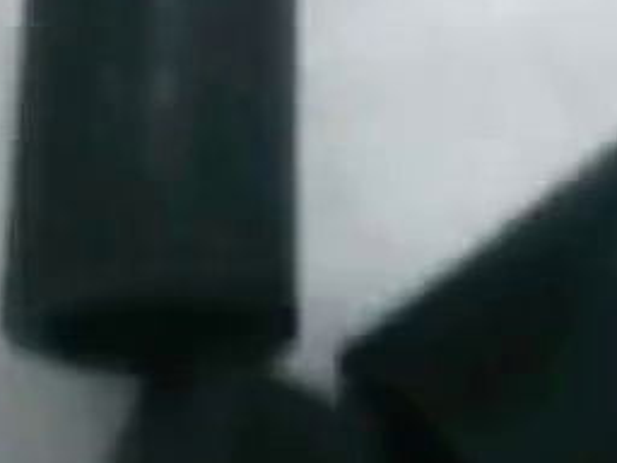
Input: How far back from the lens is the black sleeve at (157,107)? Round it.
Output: 0.13 m, roughly.
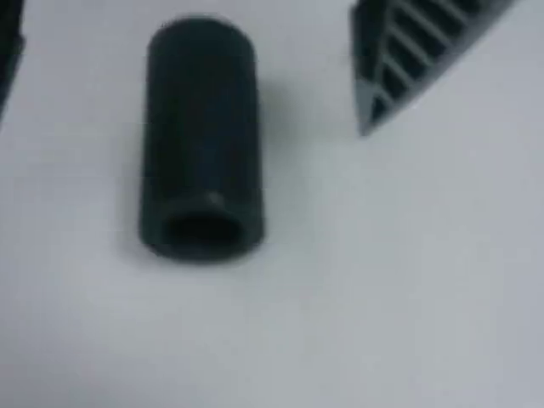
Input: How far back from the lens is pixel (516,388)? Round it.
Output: 0.20 m, roughly.
